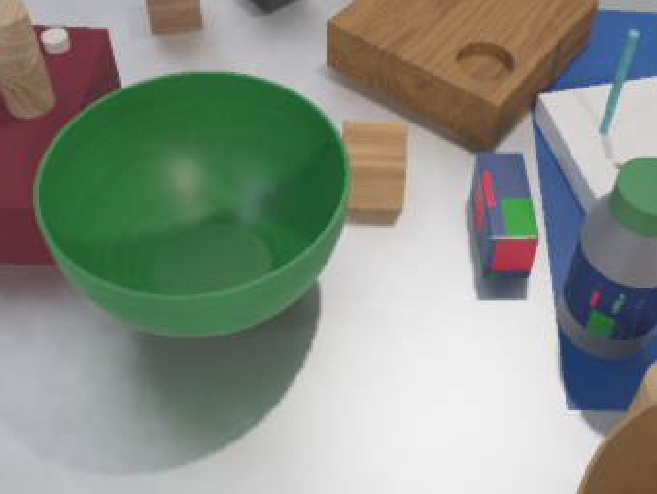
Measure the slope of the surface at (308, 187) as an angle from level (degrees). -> 59 deg.
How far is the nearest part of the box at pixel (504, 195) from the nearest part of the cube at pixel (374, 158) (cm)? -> 3 centimetres.
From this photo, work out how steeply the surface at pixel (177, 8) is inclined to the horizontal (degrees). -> 90 deg.
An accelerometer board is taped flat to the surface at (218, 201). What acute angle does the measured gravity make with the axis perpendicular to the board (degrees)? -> 40 deg.
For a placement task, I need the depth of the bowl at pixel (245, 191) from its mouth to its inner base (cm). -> 6 centimetres.
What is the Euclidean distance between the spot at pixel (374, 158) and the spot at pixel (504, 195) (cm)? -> 6 centimetres.
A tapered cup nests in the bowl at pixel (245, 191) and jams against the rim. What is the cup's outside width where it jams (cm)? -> 12 centimetres.
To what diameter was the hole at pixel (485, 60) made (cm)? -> 3 centimetres.
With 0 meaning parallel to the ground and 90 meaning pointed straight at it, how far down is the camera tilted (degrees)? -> 52 deg.
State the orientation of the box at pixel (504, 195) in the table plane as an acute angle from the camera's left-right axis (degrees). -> 90 deg.
